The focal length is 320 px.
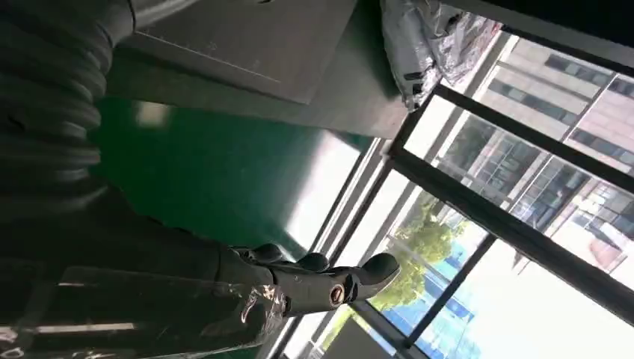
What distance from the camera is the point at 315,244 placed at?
938 mm

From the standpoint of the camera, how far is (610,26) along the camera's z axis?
0.682 ft

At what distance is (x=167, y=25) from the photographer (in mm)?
226

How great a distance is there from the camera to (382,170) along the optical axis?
2859 millimetres
